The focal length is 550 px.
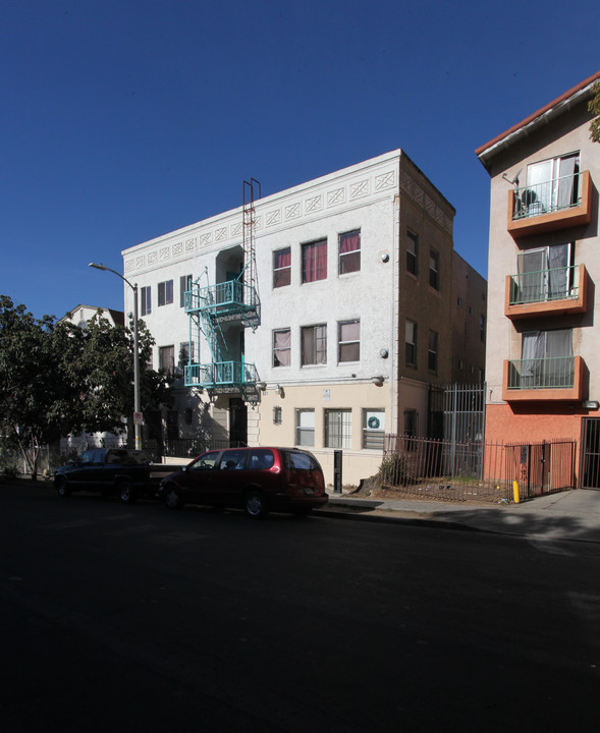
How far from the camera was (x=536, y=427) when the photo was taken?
16812 mm

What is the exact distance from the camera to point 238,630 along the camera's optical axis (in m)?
4.91

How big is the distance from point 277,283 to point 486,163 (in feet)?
27.6

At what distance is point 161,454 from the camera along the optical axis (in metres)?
24.5

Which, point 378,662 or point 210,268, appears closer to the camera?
point 378,662

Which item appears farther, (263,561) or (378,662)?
(263,561)

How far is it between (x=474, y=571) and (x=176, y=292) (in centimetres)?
1979

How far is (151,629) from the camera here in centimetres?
493

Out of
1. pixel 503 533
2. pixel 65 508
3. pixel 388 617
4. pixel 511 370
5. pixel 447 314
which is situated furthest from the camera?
pixel 447 314

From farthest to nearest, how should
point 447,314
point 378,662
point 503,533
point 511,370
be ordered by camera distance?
point 447,314 → point 511,370 → point 503,533 → point 378,662

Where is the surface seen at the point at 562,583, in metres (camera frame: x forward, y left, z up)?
(6.70, -3.21, -2.66)

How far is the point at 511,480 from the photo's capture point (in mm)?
15617

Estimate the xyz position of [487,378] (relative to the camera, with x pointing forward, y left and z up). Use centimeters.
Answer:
(1792, -613, -38)

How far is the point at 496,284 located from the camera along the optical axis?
17906 mm

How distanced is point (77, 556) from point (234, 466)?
4801 millimetres

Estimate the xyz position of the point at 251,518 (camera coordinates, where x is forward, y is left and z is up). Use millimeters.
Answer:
(11750, 1049, -3267)

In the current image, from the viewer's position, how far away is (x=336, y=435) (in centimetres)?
1881

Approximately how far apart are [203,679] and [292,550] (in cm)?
446

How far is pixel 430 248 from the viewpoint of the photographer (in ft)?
66.1

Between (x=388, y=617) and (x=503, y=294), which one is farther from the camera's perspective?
(x=503, y=294)

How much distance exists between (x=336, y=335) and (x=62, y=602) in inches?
553

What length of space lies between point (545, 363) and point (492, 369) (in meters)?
1.67

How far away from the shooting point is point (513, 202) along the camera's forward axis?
689 inches
